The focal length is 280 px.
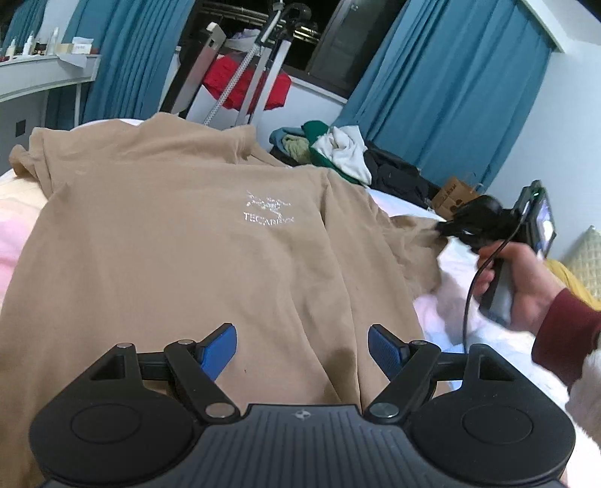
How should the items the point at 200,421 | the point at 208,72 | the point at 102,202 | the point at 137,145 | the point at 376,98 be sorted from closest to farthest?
the point at 200,421 < the point at 102,202 < the point at 137,145 < the point at 208,72 < the point at 376,98

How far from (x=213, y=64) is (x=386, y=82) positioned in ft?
3.113

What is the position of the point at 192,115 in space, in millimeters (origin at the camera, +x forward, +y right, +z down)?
(1342, -638, -815)

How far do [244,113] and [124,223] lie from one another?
1133 mm

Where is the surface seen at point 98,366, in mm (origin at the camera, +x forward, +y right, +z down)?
(67, -67, 35)

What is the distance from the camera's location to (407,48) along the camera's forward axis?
119.4 centimetres

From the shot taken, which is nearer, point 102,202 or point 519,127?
point 102,202

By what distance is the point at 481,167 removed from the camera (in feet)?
5.440

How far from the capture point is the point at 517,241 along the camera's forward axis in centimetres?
25.7

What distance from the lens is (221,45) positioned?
89.2 centimetres

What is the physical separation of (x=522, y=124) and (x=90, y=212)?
2.394m

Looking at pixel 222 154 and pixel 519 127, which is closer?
pixel 222 154

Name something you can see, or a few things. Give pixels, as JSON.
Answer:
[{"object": "bed", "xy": [482, 323]}]

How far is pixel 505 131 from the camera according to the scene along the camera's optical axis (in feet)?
4.901

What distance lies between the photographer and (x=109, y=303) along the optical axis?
5.54 inches

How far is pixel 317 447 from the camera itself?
49 millimetres

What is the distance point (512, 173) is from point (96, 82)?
9.502 feet

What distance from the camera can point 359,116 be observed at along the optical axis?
1.444 metres
